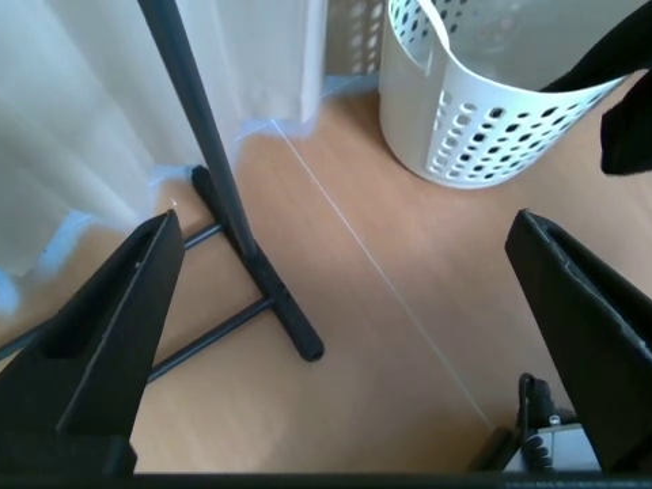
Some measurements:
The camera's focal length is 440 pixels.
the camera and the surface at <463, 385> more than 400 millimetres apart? yes
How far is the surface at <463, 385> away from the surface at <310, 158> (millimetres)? 489 millimetres
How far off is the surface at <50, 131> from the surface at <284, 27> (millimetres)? 346 millimetres
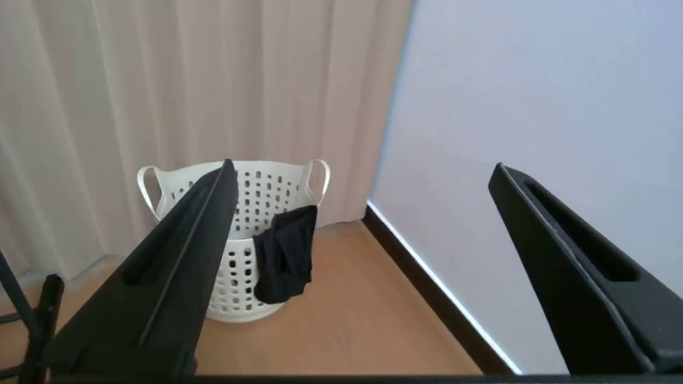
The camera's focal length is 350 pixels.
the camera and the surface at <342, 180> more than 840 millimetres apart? yes
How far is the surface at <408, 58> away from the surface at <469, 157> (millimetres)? 361 millimetres
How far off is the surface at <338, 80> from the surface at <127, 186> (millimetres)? 632 millimetres
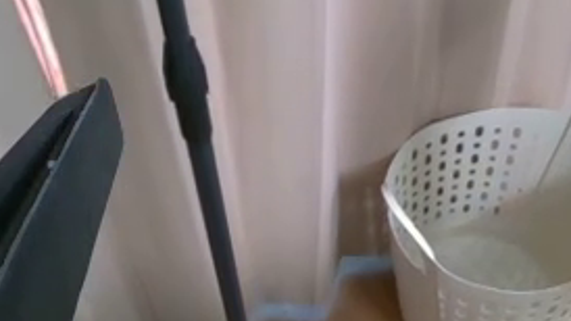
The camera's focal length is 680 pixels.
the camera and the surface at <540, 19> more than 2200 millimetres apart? no
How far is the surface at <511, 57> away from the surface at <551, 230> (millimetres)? 361 millimetres
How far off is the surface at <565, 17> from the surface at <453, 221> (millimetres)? 455 millimetres
